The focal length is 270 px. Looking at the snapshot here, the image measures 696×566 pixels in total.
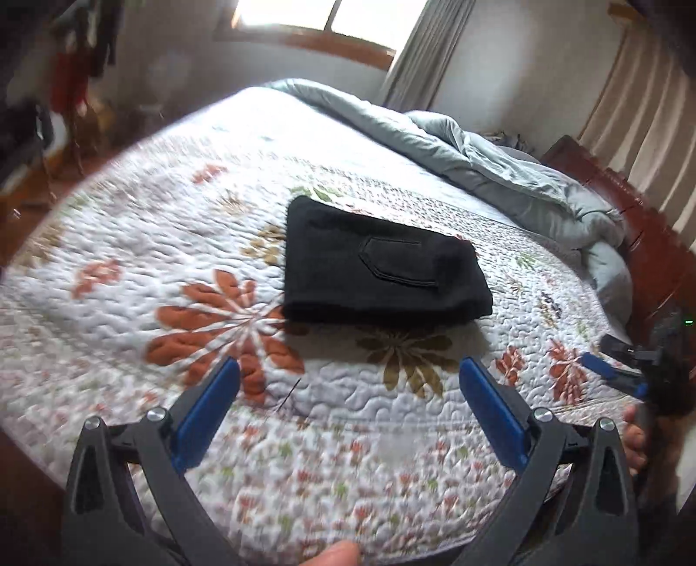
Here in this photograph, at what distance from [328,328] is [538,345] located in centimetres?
41.7

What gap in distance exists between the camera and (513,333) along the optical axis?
423mm

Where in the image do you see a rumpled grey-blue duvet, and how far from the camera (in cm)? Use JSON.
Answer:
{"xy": [500, 160], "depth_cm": 95.9}

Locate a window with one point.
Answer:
[313, 17]

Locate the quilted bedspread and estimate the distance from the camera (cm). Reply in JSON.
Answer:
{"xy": [182, 243], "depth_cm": 31.9}

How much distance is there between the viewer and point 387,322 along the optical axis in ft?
1.089

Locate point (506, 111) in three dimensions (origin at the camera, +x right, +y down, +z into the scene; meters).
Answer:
(1.364, -1.519, 1.655)

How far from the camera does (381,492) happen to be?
0.197 meters

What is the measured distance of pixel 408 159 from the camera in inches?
40.27

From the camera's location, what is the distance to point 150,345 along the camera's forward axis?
0.214m

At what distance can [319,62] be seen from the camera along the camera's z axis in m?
1.441

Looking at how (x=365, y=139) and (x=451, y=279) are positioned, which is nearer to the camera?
(x=451, y=279)

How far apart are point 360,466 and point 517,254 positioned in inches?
28.97

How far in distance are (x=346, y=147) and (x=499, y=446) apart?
0.969m

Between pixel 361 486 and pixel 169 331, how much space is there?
0.808 ft

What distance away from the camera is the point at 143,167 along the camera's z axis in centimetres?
42.2

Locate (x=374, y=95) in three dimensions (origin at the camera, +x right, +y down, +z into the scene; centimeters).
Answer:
(18.7, -143.2, 163.1)

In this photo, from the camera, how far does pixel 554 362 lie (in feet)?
1.315

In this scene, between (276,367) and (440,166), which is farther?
(440,166)

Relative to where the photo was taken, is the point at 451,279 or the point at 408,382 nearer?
the point at 408,382
